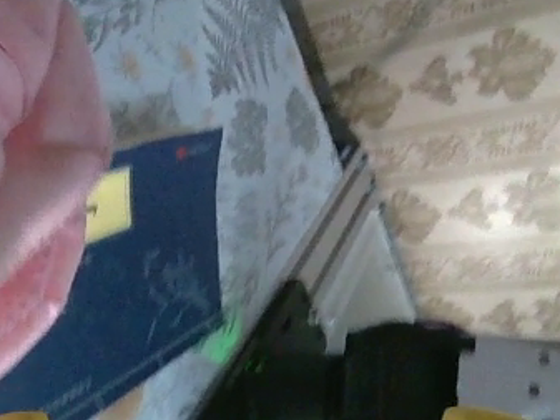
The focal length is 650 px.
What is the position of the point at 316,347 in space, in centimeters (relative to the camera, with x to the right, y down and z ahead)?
(2.8, 10.8, 51.3)

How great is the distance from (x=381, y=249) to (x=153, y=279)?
1.244 ft

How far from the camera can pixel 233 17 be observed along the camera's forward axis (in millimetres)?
490

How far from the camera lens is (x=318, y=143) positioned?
1.932 feet

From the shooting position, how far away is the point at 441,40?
586 millimetres

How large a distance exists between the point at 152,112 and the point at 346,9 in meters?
0.283

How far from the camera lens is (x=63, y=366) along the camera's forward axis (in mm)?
291

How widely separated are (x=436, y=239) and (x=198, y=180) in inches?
15.27

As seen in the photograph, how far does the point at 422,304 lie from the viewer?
74.9 cm

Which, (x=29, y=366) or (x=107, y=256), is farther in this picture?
(x=107, y=256)

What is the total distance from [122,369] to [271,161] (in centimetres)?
23.2

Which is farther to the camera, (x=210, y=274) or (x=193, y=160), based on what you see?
(x=210, y=274)

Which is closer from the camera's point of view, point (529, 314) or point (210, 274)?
point (210, 274)

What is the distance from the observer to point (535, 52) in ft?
1.841

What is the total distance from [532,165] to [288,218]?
0.248 m

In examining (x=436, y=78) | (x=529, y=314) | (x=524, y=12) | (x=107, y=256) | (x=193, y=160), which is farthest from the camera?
(x=529, y=314)

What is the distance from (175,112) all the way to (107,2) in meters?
0.080

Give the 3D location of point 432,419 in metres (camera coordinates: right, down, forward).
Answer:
(0.080, 0.111, 0.349)

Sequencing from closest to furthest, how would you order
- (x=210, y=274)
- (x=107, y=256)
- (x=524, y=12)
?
(x=107, y=256)
(x=210, y=274)
(x=524, y=12)

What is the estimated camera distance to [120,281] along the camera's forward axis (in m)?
0.322

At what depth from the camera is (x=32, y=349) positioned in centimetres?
27.4

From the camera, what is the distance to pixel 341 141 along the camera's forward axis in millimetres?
645

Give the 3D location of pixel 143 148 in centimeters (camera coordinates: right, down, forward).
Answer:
(-7.1, -3.2, 33.0)
